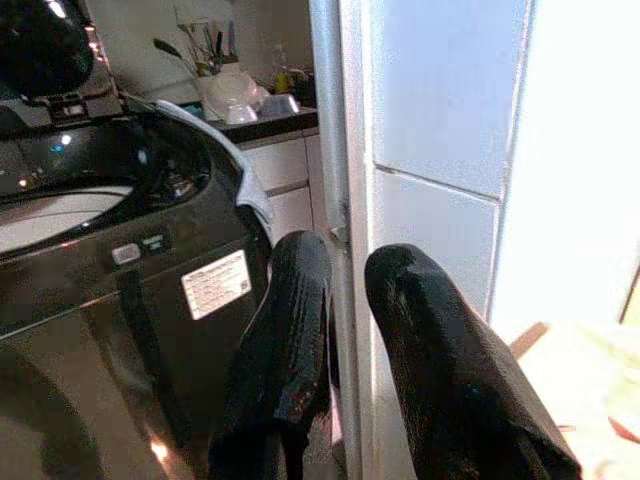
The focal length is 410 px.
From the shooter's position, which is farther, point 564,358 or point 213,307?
point 213,307

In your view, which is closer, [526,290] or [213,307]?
[526,290]

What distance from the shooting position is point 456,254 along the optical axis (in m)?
0.288

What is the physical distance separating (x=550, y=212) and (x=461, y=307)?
230mm

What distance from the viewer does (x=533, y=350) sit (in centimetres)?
28.6

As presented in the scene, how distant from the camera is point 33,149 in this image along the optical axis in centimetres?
62.5

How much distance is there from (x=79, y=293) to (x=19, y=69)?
17.69 inches

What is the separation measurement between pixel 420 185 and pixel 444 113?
56mm

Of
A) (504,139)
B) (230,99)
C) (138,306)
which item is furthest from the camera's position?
(230,99)

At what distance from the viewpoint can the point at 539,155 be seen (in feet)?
0.760

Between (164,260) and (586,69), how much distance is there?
329 mm

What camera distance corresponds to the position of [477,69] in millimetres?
232

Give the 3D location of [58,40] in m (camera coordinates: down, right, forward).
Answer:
(-0.271, -0.365, 0.579)

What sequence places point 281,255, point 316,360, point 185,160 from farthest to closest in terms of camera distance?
point 185,160
point 281,255
point 316,360

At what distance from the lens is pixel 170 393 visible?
0.388 m

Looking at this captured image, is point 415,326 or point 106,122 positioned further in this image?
point 106,122

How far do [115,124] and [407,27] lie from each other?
532 millimetres

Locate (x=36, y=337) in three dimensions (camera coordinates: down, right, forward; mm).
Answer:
(80, -209, 304)

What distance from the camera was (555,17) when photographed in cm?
19.7

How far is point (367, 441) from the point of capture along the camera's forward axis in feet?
1.624

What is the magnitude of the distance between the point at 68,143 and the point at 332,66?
19.97 inches

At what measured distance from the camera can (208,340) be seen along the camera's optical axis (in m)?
0.394

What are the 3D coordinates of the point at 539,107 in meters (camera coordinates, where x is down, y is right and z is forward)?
(-0.066, 0.120, 0.216)
